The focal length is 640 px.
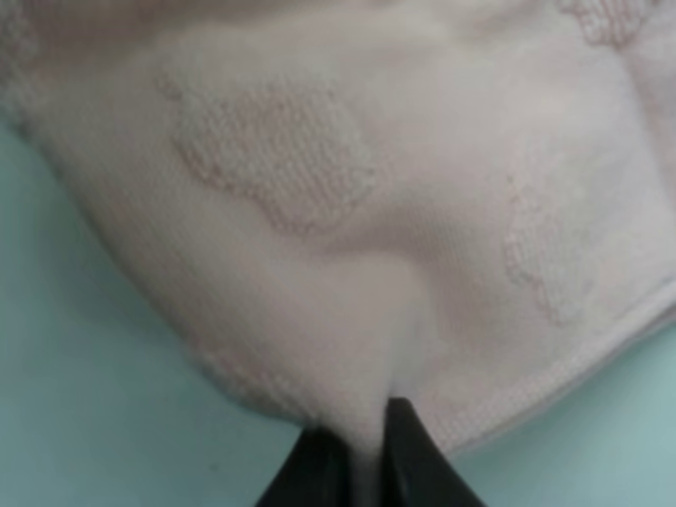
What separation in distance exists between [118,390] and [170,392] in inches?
0.47

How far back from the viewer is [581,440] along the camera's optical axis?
6.61 inches

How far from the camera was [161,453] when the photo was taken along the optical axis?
157 millimetres

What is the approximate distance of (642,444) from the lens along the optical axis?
0.170 m

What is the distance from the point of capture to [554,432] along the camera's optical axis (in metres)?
0.167

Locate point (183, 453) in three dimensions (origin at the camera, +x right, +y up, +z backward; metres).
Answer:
(-0.038, -0.048, -0.158)

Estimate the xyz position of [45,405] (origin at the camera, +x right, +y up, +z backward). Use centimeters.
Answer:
(-6.9, -3.5, -15.2)

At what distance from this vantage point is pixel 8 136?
0.456ft

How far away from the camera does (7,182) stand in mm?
141

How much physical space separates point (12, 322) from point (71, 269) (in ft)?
0.059

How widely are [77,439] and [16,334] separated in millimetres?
29

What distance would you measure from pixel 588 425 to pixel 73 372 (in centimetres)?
12.8

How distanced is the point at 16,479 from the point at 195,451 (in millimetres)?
43

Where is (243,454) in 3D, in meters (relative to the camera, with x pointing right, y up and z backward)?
(-0.024, -0.049, -0.159)

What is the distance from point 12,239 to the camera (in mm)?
143

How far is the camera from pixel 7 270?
0.474 ft

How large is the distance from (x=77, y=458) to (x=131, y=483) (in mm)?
14

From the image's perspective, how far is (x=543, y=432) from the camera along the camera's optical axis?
16.6 centimetres
